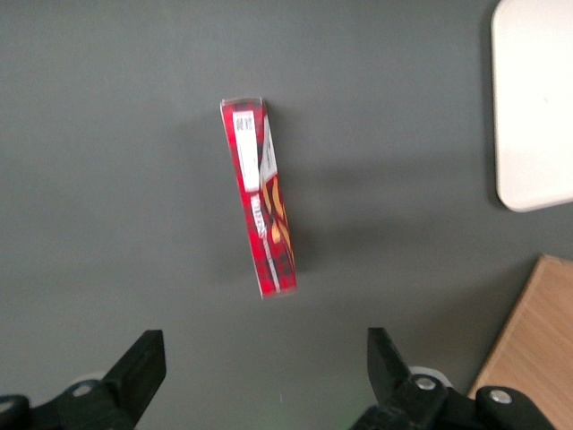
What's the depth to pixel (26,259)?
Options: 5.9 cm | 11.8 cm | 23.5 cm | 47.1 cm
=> 47.1 cm
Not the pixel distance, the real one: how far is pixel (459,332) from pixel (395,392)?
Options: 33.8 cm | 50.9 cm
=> 50.9 cm
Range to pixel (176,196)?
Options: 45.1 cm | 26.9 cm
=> 45.1 cm
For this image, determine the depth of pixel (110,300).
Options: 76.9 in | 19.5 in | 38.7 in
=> 19.5 in
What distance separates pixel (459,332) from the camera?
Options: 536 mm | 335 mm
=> 536 mm
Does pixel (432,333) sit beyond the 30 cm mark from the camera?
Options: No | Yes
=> Yes
